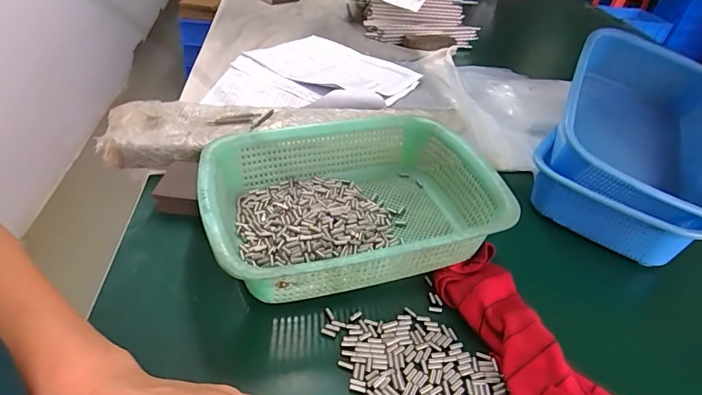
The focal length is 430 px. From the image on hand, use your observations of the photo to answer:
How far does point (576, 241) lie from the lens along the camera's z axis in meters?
0.54

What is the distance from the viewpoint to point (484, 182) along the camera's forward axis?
0.47 metres

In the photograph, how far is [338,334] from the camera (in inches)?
15.23

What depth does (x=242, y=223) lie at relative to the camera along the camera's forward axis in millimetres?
470

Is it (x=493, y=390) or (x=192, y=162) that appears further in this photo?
(x=192, y=162)

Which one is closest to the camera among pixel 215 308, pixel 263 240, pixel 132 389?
pixel 132 389

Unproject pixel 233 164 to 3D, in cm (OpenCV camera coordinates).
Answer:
(-13.4, -3.7, 49.4)

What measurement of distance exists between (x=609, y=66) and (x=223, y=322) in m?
0.66

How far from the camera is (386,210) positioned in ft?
1.71

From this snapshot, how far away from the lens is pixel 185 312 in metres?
0.40

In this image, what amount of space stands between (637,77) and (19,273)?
80.2 cm

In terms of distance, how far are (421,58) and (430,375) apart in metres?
0.74

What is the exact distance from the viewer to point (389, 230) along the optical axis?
1.627ft

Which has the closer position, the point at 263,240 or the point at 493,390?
the point at 493,390

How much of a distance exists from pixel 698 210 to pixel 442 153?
0.28 m

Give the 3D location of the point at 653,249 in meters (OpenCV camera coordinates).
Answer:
(0.342, 0.059, 0.490)

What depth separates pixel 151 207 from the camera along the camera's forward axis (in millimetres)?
477

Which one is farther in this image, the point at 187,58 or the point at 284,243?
the point at 187,58

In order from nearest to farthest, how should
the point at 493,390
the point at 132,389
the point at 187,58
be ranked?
the point at 132,389 < the point at 493,390 < the point at 187,58

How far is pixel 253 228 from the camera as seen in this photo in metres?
0.46

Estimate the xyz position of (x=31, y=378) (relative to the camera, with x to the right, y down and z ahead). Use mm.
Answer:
(-183, 104, 246)

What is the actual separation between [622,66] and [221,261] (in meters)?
0.66

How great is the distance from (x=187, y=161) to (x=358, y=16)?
2.501 feet
